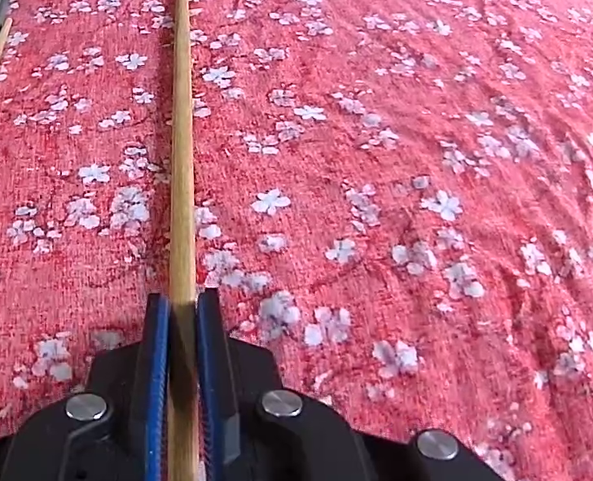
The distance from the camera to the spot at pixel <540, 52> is 22.3 cm.
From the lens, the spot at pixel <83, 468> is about 6.8 cm away.
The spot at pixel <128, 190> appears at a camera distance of 15.5 cm.
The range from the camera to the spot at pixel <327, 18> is 22.0 cm.
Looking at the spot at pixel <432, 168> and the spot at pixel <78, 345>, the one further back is the spot at pixel <432, 168>.
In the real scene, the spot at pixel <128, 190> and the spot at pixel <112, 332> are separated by 5.0 cm, point to point.
